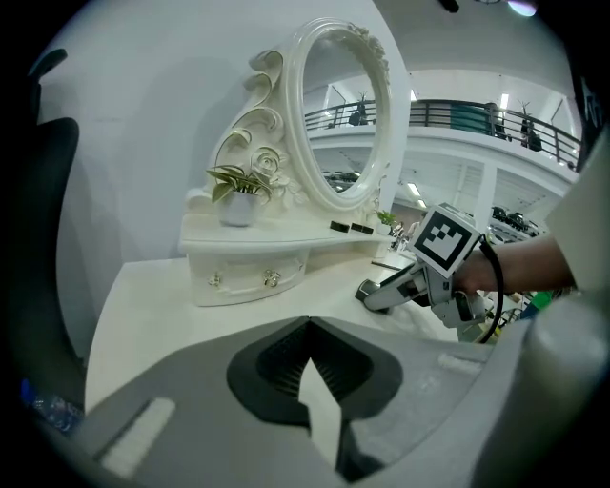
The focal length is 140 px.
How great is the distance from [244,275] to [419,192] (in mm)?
4762

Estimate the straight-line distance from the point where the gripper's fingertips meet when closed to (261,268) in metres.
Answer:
0.092

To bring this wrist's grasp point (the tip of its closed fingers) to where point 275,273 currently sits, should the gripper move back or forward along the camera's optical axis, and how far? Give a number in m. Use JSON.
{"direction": "forward", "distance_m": 0.063}

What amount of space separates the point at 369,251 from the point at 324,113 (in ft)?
15.367

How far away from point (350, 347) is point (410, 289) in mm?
155

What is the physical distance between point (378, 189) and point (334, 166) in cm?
347.4

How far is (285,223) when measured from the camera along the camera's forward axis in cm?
27.9

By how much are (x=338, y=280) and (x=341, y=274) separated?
4.0 cm

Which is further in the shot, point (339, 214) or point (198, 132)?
point (339, 214)

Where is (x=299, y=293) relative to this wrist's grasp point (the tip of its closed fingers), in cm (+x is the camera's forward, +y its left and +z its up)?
(11.7, 1.9, -2.3)

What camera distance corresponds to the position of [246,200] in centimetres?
16.2

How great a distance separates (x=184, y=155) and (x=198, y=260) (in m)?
0.237

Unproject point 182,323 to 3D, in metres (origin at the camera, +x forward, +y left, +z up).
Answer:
(0.115, 0.133, -0.083)

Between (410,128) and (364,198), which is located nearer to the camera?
(364,198)

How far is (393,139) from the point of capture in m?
0.525

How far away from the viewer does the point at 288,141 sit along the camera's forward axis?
0.791 ft

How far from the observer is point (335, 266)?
37.0cm

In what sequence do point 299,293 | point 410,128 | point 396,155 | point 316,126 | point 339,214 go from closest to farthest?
1. point 299,293
2. point 339,214
3. point 396,155
4. point 410,128
5. point 316,126

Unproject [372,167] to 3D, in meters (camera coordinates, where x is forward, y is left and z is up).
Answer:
(0.517, -0.268, 0.324)

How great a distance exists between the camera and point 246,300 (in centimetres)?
17.3

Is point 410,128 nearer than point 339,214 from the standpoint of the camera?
No

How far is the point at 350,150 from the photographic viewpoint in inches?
113.96

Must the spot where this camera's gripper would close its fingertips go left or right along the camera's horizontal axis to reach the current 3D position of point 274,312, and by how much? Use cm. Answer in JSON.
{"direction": "left", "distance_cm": 4.9}

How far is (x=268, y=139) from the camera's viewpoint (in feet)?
0.728

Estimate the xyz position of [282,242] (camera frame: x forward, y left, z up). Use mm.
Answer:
(165, 28, 4)

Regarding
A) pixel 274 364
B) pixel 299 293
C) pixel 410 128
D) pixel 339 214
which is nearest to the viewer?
pixel 274 364

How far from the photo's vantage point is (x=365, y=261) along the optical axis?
0.467 meters
